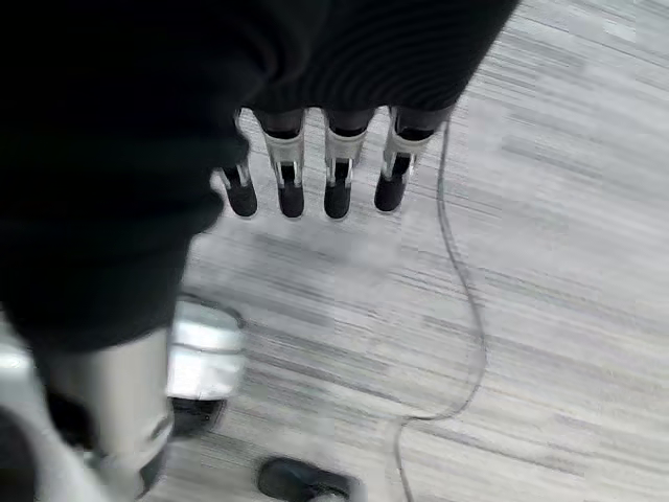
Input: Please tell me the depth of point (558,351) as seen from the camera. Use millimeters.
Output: 615 mm or so.
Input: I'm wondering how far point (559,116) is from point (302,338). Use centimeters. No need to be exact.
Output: The distance is about 67 cm.
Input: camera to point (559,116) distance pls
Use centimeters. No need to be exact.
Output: Maybe 66 cm.
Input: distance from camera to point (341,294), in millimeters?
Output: Around 607 mm.
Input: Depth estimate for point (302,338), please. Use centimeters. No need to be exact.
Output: Close to 60 cm.
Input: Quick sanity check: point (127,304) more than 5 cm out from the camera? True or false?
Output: true
